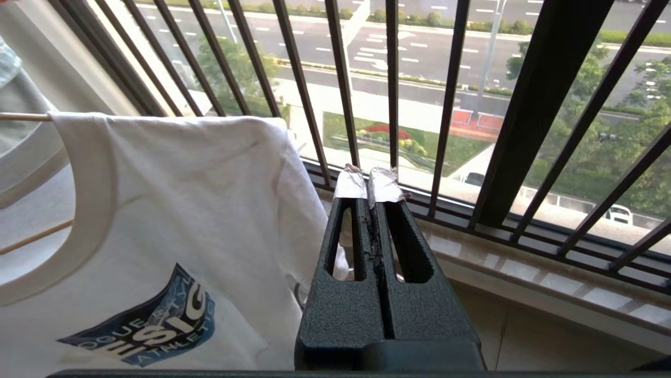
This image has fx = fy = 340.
Question: Along the viewing direction, how far away is pixel (502,312)? Measure in inches. No need to be exact.
Answer: 51

Question: What's the range from the camera to pixel (603,268)? Measure in inches. No need to be exact.
Answer: 38

Question: Please verify whether the lens is less than 70 inches from pixel (606,285). Yes or no?
Answer: Yes

Question: Which sits in front relative to the camera, pixel (635,274) or pixel (86,37)?
Answer: pixel (635,274)

